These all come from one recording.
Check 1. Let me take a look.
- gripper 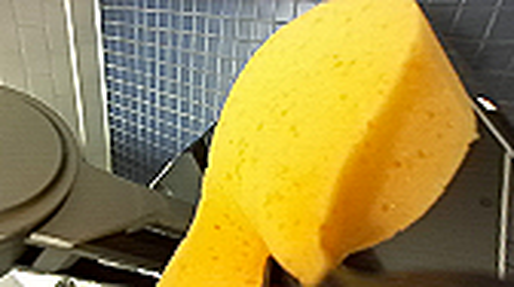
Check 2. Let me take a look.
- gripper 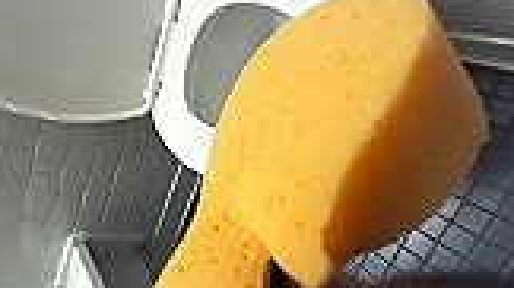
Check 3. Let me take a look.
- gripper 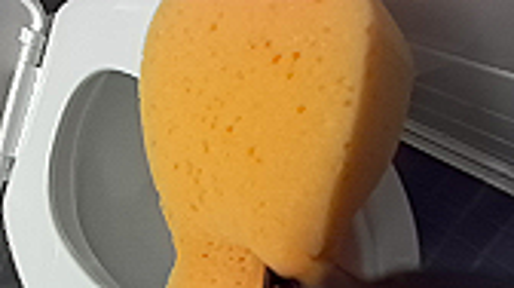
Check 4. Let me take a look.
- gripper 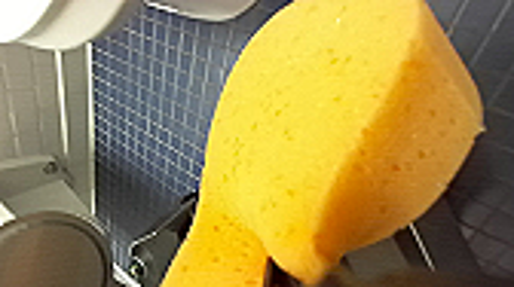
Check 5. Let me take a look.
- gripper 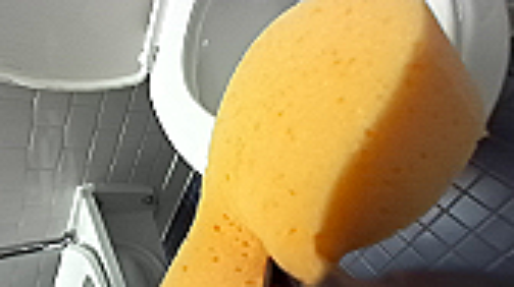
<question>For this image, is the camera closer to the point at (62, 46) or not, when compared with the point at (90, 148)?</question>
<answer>Yep</answer>
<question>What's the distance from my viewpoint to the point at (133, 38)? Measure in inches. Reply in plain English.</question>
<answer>The distance between the lens and the point at (133, 38) is 18.8 inches.</answer>
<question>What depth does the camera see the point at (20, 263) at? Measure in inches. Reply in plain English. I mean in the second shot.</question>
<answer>Relative to the camera, the point at (20, 263) sits at a depth of 32.5 inches.</answer>
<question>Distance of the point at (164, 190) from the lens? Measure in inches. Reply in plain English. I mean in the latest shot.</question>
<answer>In camera coordinates, the point at (164, 190) has a depth of 46.7 inches.</answer>
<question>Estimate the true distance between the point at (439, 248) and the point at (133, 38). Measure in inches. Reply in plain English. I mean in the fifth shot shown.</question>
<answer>Straight-line distance, the point at (439, 248) to the point at (133, 38): 27.4 inches.</answer>
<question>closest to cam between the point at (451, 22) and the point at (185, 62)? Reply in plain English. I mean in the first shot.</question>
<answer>Out of the point at (451, 22) and the point at (185, 62), closest to the camera is the point at (451, 22).</answer>
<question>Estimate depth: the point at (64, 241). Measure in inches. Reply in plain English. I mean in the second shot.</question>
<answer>The point at (64, 241) is at a depth of 35.4 inches.</answer>
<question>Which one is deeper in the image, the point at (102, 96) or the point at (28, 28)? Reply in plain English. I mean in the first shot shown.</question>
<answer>Comparing the point at (102, 96) and the point at (28, 28), the more distant object is the point at (102, 96).</answer>
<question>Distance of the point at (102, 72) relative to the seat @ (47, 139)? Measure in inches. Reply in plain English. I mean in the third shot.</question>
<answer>In the real scene, the seat @ (47, 139) and the point at (102, 72) are separated by 4.6 inches, point to point.</answer>
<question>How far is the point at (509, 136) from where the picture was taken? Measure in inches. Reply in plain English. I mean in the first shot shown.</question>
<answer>The camera sees the point at (509, 136) at a depth of 10.8 inches.</answer>
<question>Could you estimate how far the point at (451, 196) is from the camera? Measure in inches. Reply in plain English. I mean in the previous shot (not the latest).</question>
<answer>The point at (451, 196) lies at roughly 19.8 inches from the camera.</answer>
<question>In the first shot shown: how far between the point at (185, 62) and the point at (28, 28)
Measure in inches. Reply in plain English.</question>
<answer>Measured in 3D, the distance from the point at (185, 62) to the point at (28, 28) is 20.8 inches.</answer>
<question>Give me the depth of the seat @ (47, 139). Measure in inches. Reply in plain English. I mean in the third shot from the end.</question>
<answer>The seat @ (47, 139) lies at roughly 13.2 inches from the camera.</answer>
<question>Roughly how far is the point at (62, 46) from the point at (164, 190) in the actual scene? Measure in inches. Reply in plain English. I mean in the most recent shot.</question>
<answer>The distance from the point at (62, 46) to the point at (164, 190) is 33.0 inches.</answer>
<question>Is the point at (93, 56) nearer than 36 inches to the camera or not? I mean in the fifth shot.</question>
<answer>Yep</answer>
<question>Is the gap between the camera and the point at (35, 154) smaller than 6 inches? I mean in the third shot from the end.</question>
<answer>Nope</answer>
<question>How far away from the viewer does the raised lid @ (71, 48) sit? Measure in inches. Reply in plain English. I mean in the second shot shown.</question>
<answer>Judging by eye, the raised lid @ (71, 48) is 19.6 inches from the camera.</answer>
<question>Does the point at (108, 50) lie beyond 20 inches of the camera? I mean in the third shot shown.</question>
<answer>Nope</answer>
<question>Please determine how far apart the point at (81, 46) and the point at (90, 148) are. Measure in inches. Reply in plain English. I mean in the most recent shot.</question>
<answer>The segment joining the point at (81, 46) and the point at (90, 148) has a length of 19.9 inches.</answer>
